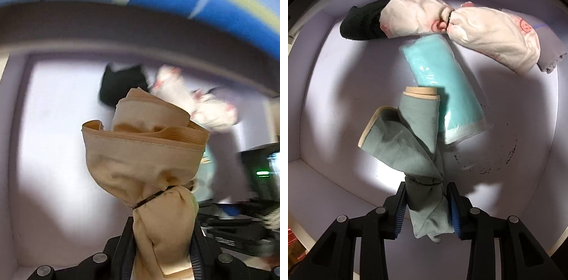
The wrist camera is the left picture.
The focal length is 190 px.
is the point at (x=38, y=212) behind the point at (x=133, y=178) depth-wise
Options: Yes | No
Yes
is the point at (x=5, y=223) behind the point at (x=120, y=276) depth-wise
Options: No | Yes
Yes
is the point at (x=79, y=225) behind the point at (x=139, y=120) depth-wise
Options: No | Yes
Yes
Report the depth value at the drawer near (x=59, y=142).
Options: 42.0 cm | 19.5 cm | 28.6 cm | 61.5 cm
28.6 cm
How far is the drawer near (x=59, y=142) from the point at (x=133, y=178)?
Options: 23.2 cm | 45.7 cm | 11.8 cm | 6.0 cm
23.2 cm
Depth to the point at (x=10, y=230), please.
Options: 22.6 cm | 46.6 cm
22.6 cm
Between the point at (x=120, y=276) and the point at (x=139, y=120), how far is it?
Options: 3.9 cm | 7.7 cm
7.7 cm
